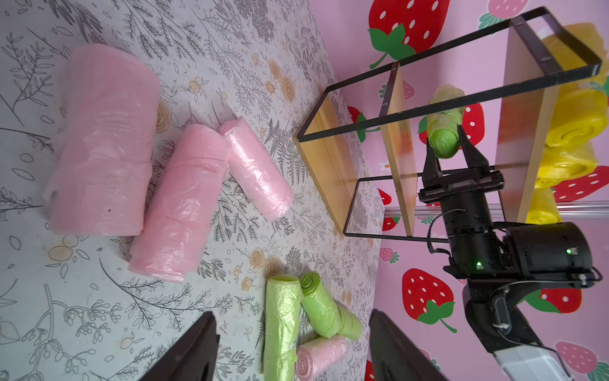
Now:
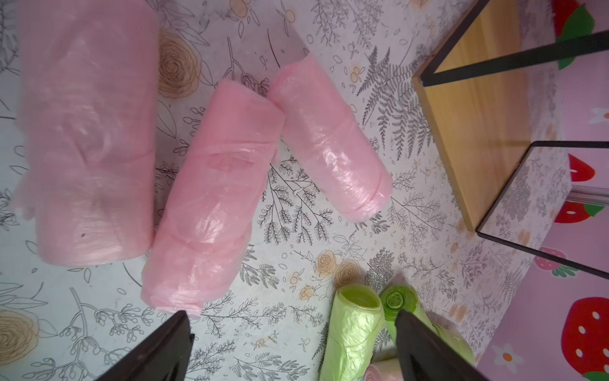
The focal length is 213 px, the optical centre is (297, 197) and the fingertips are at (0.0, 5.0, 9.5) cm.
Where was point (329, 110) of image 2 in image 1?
[255, 147]
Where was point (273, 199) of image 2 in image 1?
[219, 207]
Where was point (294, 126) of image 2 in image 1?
[236, 155]
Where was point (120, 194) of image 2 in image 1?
[133, 184]
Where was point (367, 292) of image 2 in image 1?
[288, 276]
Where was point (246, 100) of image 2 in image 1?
[211, 135]
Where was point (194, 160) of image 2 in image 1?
[178, 168]
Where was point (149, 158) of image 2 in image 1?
[148, 165]
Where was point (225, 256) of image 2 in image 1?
[200, 235]
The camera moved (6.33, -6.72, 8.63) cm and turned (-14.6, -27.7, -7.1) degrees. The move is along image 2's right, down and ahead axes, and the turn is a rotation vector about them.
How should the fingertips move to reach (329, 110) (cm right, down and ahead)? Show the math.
Match in image 1: (255, 147)
Lens distortion: small
Without the rotation = (255, 147) rotated by (14.6, 27.7, 7.1) degrees = (373, 82)
Shift in x = 373 - 329 = 44 px
Pixels from centre = 373 - 297 = 76 px
Depth = (focal length × move right - pixels from centre × move ahead) / shift = (213 × 6.33 - 76 × 8.63) / 44 = (1348.29 - 655.88) / 44 = 692.41 / 44 = 15.7 cm
Right of the camera ≈ 2.4 cm
Down from the camera ≈ -6.1 cm
Offset = (right, down, depth) - fingertips = (2.4, -6.1, 15.7) - (0.0, 5.0, 9.5) = (2.4, -11.1, 6.2) cm
If I closed now, would that point be between the fingertips? no
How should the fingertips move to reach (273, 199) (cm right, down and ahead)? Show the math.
Match in image 1: (219, 207)
Lens distortion: small
Without the rotation = (219, 207) rotated by (14.6, 27.7, 7.1) degrees = (328, 149)
Shift in x = 328 - 273 = 55 px
Pixels from centre = 328 - 297 = 31 px
Depth = (focal length × move right - pixels from centre × move ahead) / shift = (213 × 6.33 - 31 × 8.63) / 55 = (1348.29 - 267.53) / 55 = 1080.76 / 55 = 19.7 cm
Right of the camera = (x - centre x) × depth / focal length = (273 - 297) × 19.7 / 213 = -2.2 cm
Down from the camera = (y - centre y) × depth / focal length = (199 - 197) × 19.7 / 213 = 0.2 cm
Offset = (right, down, depth) - fingertips = (-2.2, 0.2, 19.7) - (0.0, 5.0, 9.5) = (-2.2, -4.8, 10.2) cm
If I closed now, would that point be between the fingertips? no
